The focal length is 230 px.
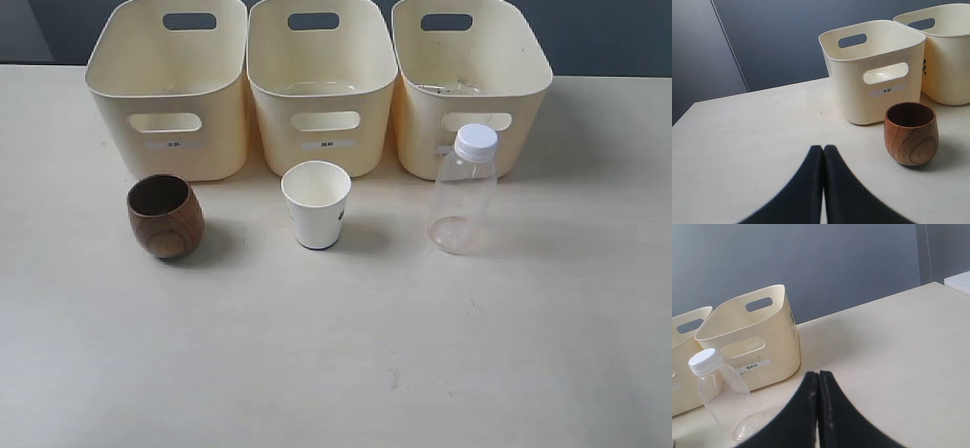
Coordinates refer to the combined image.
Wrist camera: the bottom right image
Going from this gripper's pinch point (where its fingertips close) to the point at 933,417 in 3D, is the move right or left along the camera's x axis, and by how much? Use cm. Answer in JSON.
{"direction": "right", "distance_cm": 15.5}

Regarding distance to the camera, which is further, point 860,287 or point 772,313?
point 860,287

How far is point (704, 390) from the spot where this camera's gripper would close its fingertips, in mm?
262

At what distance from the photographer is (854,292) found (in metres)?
0.951

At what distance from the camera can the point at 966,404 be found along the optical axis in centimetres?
31.9

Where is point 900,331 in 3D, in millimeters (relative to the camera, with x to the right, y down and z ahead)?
(182, 13, 519)

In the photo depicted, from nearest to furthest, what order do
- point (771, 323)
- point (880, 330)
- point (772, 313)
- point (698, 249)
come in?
point (771, 323), point (880, 330), point (772, 313), point (698, 249)

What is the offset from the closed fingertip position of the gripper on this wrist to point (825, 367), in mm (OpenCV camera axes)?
(11, 55, 359)

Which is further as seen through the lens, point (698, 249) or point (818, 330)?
point (698, 249)

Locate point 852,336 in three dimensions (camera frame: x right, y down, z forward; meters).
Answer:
(0.079, 0.025, 0.559)

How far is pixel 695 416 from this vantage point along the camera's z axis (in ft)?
1.482

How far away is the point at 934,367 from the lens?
0.395m

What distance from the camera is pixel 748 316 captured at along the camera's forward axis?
2.112 feet

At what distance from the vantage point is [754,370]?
452 mm

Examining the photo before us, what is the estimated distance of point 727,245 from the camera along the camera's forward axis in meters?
0.827

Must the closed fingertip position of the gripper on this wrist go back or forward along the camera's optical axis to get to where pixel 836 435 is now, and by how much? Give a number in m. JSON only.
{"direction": "back", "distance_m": 0.055}

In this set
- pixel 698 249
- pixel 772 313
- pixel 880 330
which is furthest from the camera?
pixel 698 249

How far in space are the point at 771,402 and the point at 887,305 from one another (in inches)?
16.12

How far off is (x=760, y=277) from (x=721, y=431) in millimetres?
620

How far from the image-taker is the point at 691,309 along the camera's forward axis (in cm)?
92.5

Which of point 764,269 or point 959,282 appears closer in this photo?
point 959,282

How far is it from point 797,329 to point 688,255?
508mm

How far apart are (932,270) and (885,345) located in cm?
61.6

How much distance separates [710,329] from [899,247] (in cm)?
72.8

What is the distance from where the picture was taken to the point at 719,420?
0.341 meters

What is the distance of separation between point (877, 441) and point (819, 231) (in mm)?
854

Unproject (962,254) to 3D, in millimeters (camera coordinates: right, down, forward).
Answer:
(492, -249, 805)
